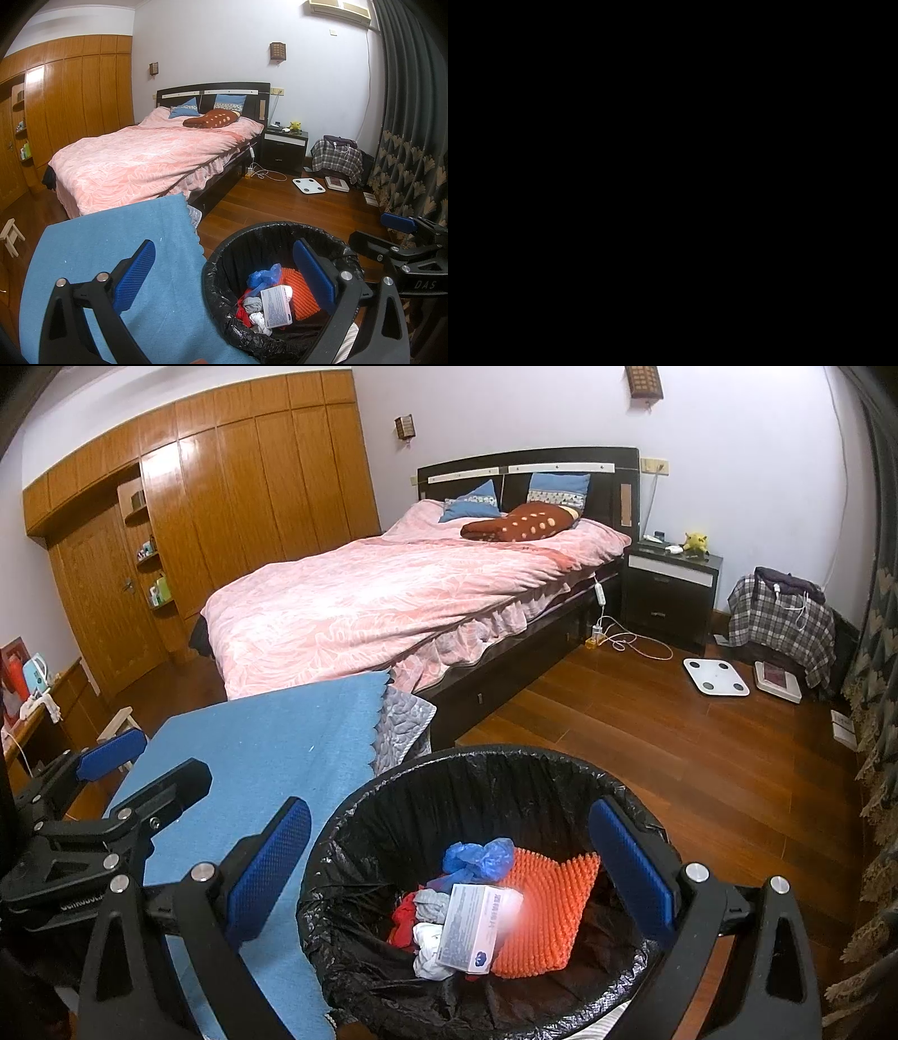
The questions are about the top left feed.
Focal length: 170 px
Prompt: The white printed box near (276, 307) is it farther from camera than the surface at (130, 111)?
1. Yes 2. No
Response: 2. No

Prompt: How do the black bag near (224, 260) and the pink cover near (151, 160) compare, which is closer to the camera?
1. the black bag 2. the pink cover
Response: 1. the black bag

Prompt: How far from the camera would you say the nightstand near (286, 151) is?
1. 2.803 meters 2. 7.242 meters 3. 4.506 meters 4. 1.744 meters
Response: 4. 1.744 meters

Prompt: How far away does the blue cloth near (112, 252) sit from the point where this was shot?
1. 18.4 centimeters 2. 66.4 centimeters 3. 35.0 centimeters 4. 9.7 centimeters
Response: 3. 35.0 centimeters

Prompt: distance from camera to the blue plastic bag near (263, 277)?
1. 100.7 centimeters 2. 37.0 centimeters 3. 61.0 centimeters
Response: 2. 37.0 centimeters

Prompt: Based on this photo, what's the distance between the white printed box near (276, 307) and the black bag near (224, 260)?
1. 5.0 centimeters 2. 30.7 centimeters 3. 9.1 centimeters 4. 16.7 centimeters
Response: 4. 16.7 centimeters

